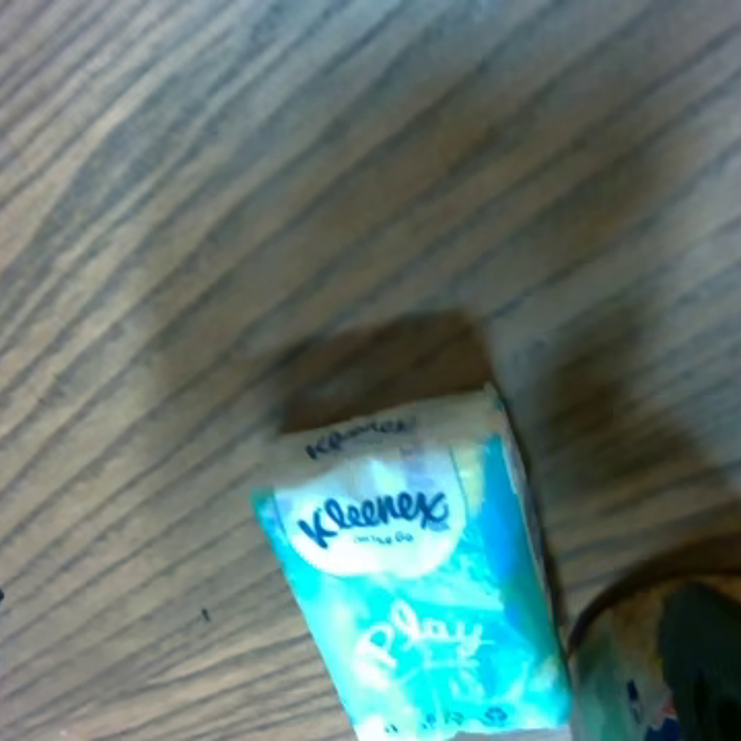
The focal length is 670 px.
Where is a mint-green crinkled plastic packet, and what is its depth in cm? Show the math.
Location: (394, 505)
Endpoints: (302, 610), (540, 551)
Span in the image = sqrt((540 - 302)^2 + (610 - 551)^2) = 245 px
Physical span ≈ 5.0 cm
Distance = focal length * physical span / span in the image = 670 * 5.0 / 245 = 13.7 cm
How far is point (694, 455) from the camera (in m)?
0.14
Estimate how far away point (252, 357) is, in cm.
15.0
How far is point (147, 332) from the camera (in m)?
0.15
